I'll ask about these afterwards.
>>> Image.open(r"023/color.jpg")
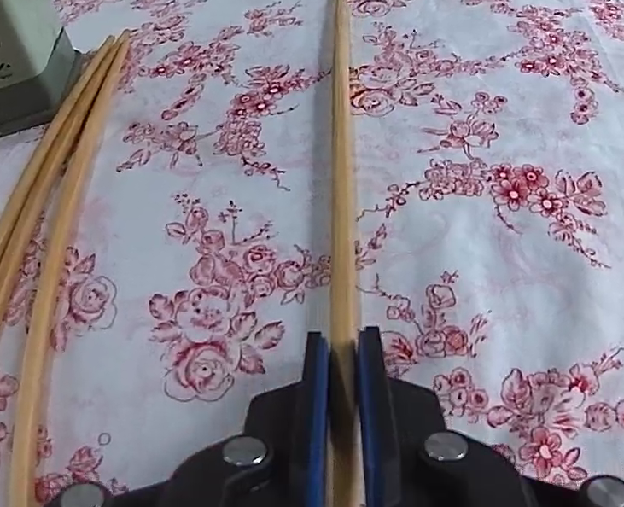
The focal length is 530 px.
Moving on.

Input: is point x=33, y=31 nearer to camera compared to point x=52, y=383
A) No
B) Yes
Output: A
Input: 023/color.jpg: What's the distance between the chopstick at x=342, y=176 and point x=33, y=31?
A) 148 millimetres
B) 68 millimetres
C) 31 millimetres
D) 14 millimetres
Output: A
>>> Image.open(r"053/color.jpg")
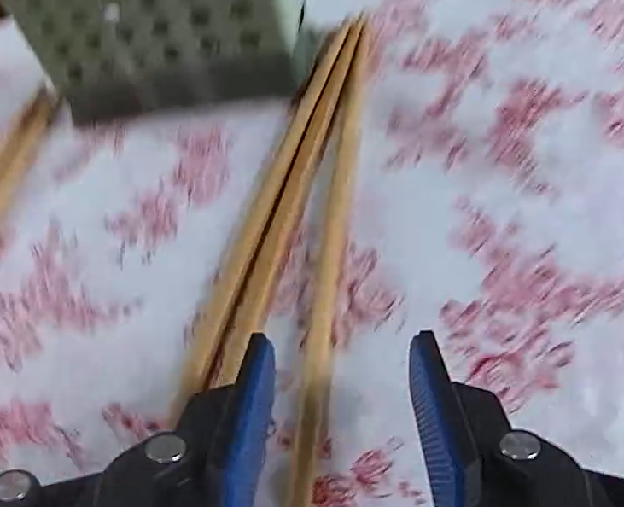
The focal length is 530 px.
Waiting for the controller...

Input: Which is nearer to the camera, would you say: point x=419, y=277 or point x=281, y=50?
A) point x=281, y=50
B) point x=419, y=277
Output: B
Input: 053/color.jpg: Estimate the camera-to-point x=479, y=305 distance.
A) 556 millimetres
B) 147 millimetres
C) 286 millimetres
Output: B
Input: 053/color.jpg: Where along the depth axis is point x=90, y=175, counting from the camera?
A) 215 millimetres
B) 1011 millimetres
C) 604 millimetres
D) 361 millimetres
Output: A
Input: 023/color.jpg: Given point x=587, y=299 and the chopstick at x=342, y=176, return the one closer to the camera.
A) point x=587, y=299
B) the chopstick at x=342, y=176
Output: A
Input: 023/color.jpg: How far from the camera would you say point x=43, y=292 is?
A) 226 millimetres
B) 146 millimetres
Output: B
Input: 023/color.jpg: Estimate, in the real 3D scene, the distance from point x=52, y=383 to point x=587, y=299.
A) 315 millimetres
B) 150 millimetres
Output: B
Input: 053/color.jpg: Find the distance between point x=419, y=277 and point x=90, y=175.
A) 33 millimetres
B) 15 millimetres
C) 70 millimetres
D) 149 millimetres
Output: D
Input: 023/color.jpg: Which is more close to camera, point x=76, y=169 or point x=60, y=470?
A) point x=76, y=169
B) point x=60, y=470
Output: B
